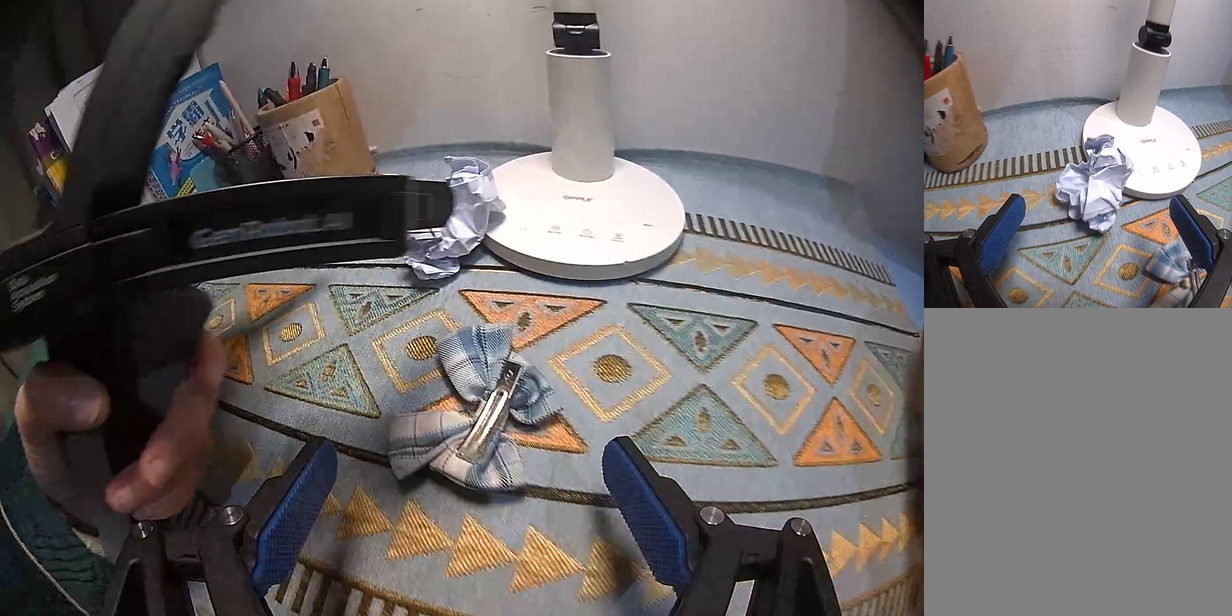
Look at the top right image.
The span of the crumpled paper seen at (1095, 180) from edge to edge is 5.5 cm.
The camera sees the crumpled paper seen at (1095, 180) at a depth of 13.8 cm.
